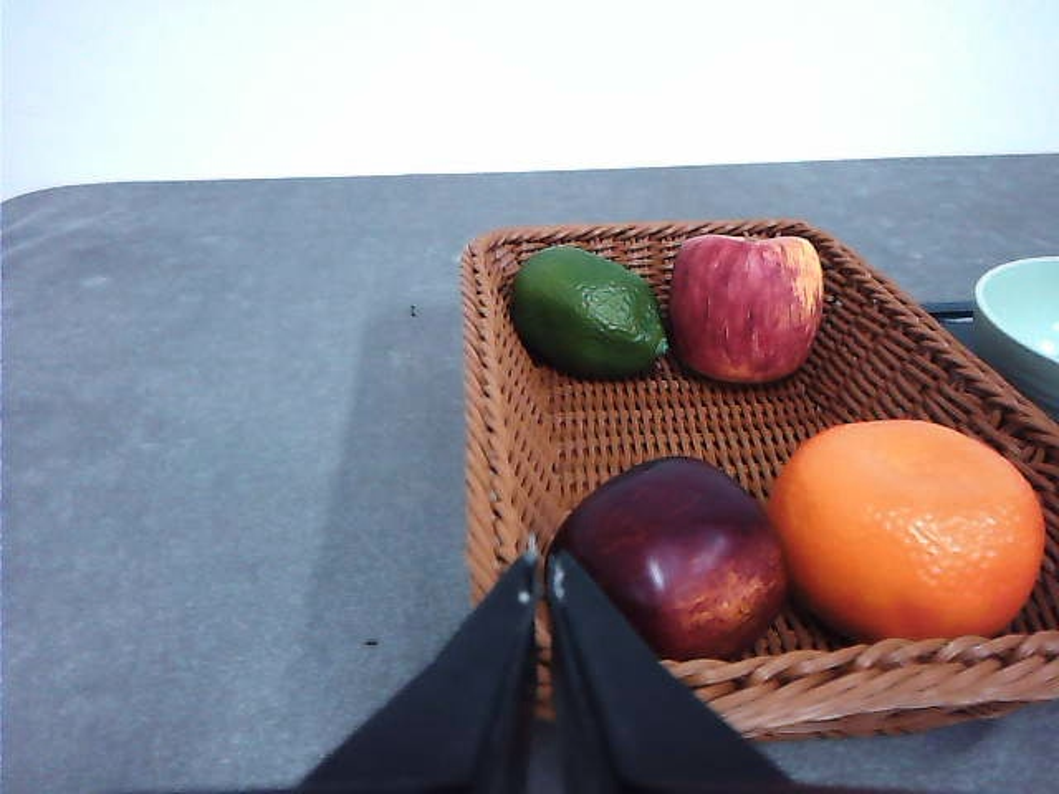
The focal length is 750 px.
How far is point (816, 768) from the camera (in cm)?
21.6
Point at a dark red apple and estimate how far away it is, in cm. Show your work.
Location: (674, 541)
Edges: (612, 480), (761, 632)
Apparent size = √((761 - 612)² + (632 - 480)²) = 213 px
Actual size ≈ 5.8 cm
Distance from the camera = focal length · actual size / apparent size = 750 · 5.8 / 213 = 20.4 cm
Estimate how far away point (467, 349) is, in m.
0.295
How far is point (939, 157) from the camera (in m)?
0.749
